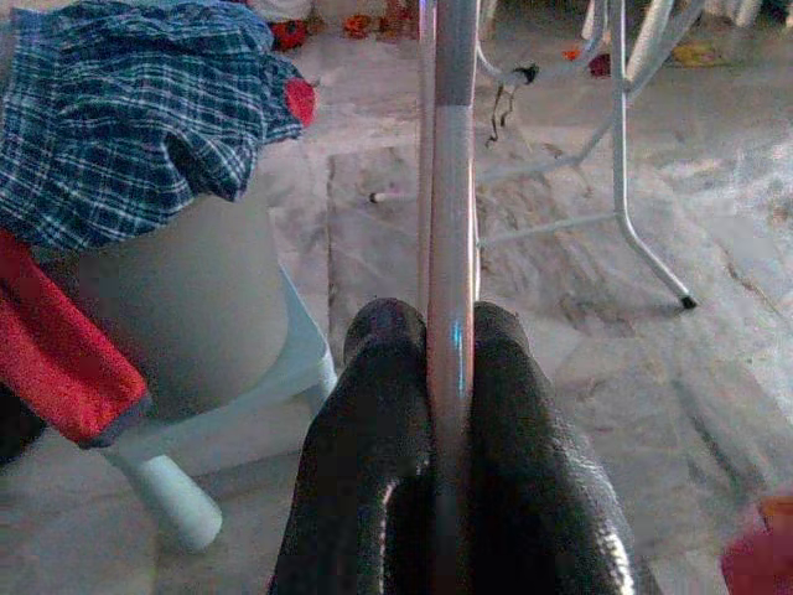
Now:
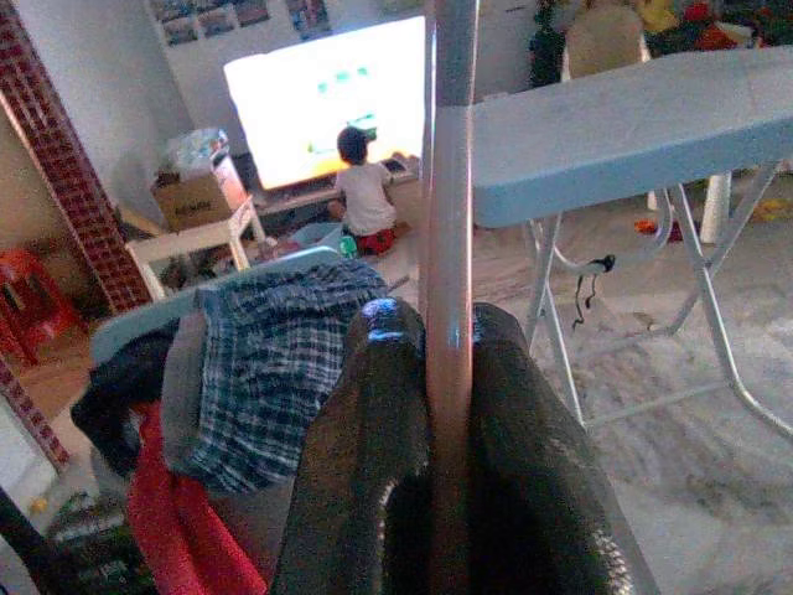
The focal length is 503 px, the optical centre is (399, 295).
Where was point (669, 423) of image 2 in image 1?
[557, 249]
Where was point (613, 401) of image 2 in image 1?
[510, 225]
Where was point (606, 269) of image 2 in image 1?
[528, 81]
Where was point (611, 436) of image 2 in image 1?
[502, 259]
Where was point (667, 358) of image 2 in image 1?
[566, 191]
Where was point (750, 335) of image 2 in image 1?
[644, 176]
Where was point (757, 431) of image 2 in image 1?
[629, 261]
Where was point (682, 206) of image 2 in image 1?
[617, 17]
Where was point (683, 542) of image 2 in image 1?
[546, 349]
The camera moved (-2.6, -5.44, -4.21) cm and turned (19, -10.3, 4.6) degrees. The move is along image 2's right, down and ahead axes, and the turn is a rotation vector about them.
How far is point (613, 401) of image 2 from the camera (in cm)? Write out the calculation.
Match in image 1: (510, 225)
Lens distortion: small
With the camera's turn undone = (510, 225) rotated by (-19, 10.3, -4.6) degrees = (612, 381)
Parallax in y = 381 - 401 = -20 px
Pixels from centre = 381 - 295 = 86 px
Depth = (focal length * move down - pixels from centre * move ahead) / parallax = (503 * (-5.44) - 86 * (-4.21)) / (-20) = (-2736.32 - (-362.06)) / (-20) = -2374.26 / (-20) = 118.7 cm
